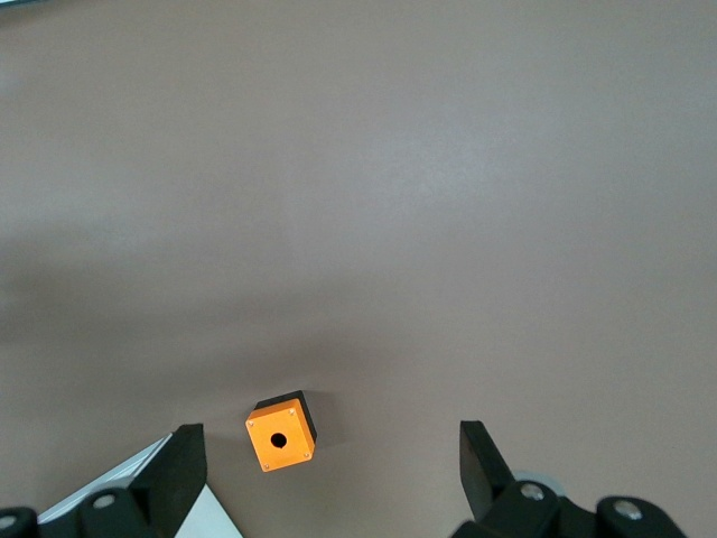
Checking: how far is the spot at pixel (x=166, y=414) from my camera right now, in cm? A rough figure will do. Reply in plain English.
Depth: 66 centimetres.
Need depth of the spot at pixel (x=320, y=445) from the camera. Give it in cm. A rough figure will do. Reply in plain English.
Its depth is about 66 centimetres.
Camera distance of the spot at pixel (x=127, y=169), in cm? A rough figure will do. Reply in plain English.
Around 61 centimetres.
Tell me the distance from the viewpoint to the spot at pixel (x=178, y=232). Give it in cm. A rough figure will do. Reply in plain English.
Looks like 62 centimetres.
